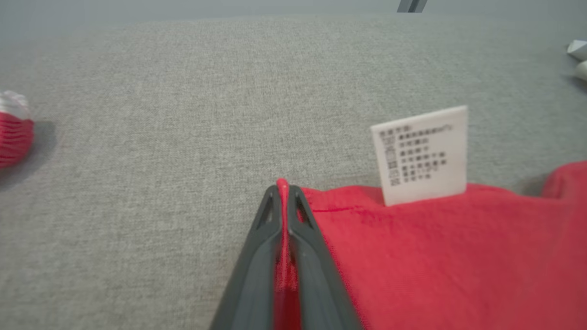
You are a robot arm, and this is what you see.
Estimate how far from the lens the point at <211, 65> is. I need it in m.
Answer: 0.160 m
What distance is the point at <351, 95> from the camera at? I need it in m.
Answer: 0.143 m
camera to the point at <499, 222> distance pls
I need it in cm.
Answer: 9.3 cm
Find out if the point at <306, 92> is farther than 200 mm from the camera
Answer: no
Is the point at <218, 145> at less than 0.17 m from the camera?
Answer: yes
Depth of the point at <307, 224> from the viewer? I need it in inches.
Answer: 3.2 in
